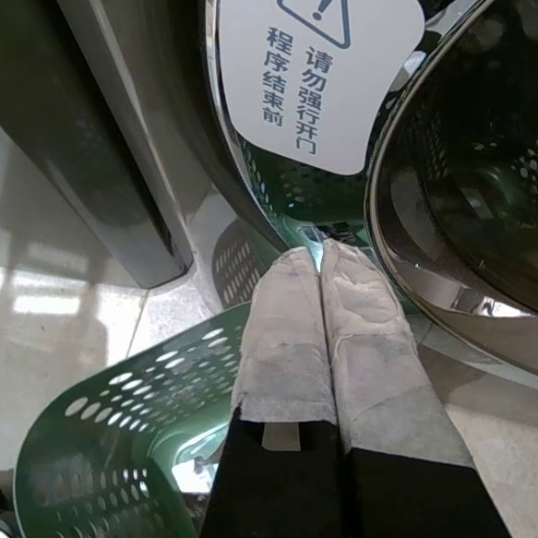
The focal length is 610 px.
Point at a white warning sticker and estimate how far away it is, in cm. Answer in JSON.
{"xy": [321, 23], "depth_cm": 17.0}
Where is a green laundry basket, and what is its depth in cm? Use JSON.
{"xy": [120, 411], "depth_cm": 53.3}
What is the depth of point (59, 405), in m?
0.438
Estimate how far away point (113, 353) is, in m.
0.754
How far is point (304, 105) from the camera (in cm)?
20.0
